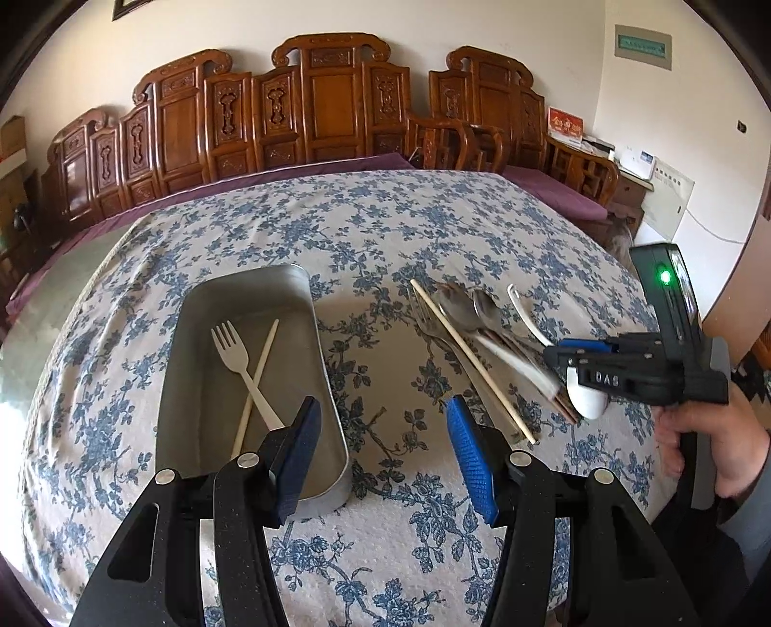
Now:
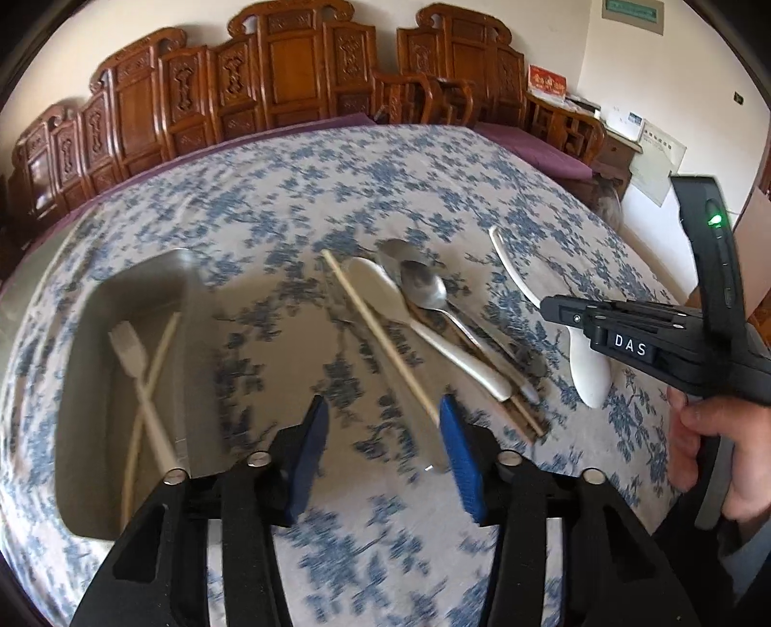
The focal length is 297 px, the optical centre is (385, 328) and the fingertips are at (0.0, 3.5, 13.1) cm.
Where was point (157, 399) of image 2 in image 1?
[264, 391]
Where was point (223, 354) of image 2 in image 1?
[329, 357]
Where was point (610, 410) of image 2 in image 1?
[626, 406]
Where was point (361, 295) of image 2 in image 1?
[445, 317]
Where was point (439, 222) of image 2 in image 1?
[489, 262]
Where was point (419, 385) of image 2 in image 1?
[493, 382]
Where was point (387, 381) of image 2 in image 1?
[468, 379]
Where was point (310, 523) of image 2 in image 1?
[417, 485]
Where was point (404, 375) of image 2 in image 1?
[482, 375]
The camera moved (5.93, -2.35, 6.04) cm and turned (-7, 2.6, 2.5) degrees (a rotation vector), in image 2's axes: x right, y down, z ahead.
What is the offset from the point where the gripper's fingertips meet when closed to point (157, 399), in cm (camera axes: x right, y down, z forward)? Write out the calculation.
Match in image 1: (264, 391)
Lens distortion: too large to triangulate
Depth by eye ≈ 16.8 cm
Right of the camera ≈ -16.9 cm
Down from the camera ≈ 5.3 cm
Offset = (right, down, depth) - fingertips = (-16.9, 5.3, 16.8) - (0.0, 3.5, 13.1) = (-16.9, 1.8, 3.7) cm
Between the fingers? no
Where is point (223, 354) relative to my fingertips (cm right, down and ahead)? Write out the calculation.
Match in image 1: (329, 357)
Lens distortion: too large to triangulate
Depth by eye ≈ 19.7 cm
Right of the camera ≈ -12.0 cm
Down from the camera ≈ 2.0 cm
Offset = (right, down, depth) - fingertips = (-12.0, 2.0, 19.7) - (0.0, 3.5, 13.1) = (-12.0, -1.5, 6.6) cm
Between the fingers? no
